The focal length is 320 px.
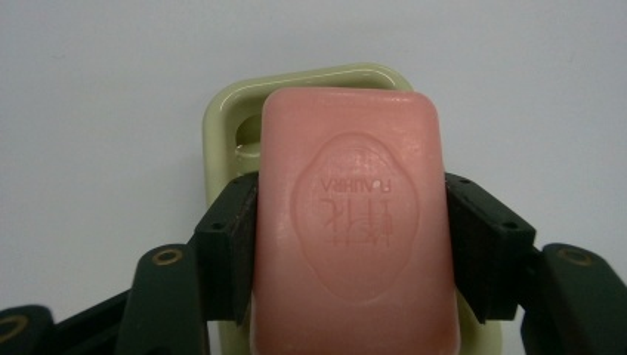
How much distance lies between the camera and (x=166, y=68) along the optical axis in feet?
0.557

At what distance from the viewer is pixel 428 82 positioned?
169 millimetres

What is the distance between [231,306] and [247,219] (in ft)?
0.061

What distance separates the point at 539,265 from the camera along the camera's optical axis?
2.49 inches

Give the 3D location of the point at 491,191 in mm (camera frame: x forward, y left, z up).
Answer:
(147, -82, -6)

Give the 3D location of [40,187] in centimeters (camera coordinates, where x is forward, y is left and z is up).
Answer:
(14.5, 12.4, -0.4)

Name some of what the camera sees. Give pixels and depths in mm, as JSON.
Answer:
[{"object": "pale green plastic soap dish", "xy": [222, 124], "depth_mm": 122}, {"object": "pink rectangular soap bar", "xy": [354, 222], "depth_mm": 71}]

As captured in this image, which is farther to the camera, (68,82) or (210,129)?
(68,82)

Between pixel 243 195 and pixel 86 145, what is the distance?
120 mm

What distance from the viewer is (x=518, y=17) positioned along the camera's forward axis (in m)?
0.186

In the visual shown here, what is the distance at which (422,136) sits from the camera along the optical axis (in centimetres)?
7.9

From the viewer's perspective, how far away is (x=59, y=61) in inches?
6.72

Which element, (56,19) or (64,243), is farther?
(56,19)

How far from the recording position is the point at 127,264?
133mm

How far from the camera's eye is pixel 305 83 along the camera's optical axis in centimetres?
13.0

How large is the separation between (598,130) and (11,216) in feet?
0.914

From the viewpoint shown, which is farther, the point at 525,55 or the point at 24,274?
the point at 525,55

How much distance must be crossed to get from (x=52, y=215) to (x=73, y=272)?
0.029m
